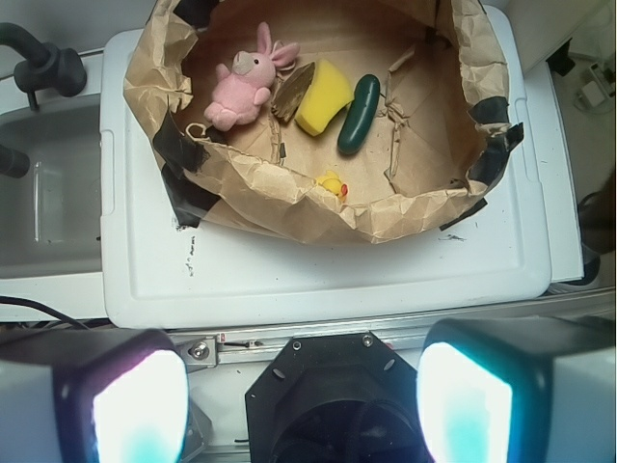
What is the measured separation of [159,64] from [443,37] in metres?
0.231

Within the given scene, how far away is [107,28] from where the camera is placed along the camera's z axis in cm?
29.7

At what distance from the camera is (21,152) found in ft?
1.022

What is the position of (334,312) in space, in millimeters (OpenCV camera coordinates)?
(36, 67, 280)

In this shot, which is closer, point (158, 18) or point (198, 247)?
point (158, 18)

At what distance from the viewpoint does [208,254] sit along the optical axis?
28.8 cm

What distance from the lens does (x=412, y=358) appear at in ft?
0.897

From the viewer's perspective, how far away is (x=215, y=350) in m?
0.280

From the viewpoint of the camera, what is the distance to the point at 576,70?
0.938 feet

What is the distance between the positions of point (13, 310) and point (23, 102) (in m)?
0.219

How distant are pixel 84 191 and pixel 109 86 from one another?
108mm

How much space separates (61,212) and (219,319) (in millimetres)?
193

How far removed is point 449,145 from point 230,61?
0.217 metres

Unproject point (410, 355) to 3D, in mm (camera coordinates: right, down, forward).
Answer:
(102, 104, 274)

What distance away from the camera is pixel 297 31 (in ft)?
0.949

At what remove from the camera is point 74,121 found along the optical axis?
1.010 ft

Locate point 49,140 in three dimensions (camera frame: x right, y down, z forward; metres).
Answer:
(-0.252, -0.099, 0.310)

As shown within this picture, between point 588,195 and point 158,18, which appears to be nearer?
point 158,18

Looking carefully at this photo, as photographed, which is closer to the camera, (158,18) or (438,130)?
(158,18)

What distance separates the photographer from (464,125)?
268 mm

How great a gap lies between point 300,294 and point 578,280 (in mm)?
260
